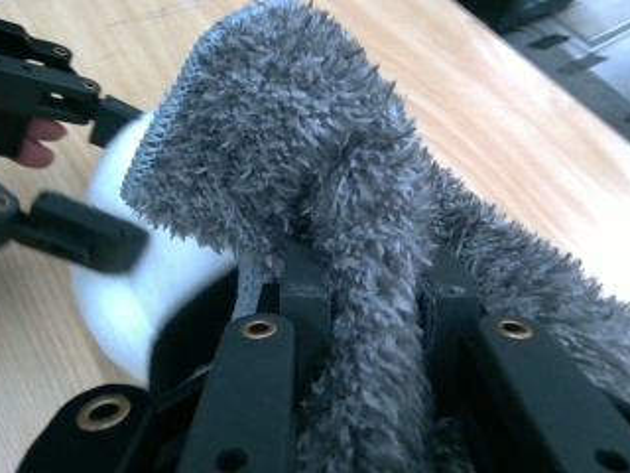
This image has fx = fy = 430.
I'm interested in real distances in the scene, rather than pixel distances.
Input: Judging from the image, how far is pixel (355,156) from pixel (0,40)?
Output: ~18.2 centimeters
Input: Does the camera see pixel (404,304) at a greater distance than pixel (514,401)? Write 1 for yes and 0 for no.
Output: 1
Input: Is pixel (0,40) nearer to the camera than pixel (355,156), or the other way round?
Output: pixel (355,156)
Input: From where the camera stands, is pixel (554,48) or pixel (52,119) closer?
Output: pixel (52,119)
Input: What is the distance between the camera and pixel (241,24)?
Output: ~9.1 centimeters
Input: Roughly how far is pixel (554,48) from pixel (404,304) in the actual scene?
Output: ~167.2 centimeters
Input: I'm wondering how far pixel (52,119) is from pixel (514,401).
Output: ~21.4 centimeters
